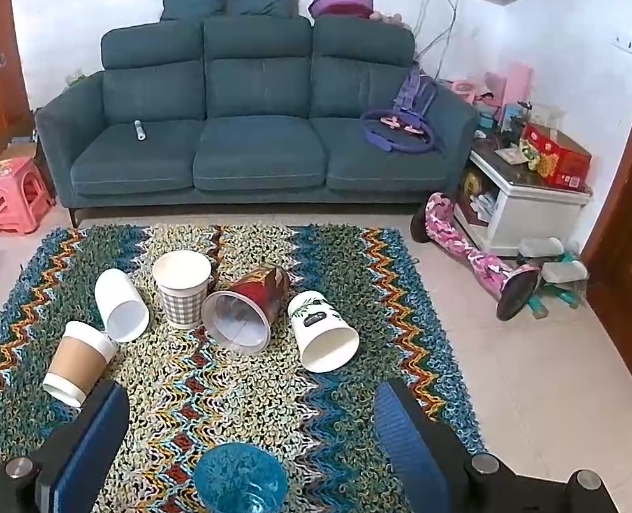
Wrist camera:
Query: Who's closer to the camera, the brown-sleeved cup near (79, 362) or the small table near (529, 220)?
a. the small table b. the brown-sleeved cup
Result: b.
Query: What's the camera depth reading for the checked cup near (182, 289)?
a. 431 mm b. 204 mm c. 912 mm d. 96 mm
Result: a.
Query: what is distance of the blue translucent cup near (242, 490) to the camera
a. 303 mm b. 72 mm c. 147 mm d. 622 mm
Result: a.
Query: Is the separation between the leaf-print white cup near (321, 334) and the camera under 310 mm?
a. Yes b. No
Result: b.
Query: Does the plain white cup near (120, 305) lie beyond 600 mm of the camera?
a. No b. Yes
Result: a.
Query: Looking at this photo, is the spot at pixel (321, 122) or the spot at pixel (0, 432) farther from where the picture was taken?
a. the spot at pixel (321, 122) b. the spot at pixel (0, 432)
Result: a.
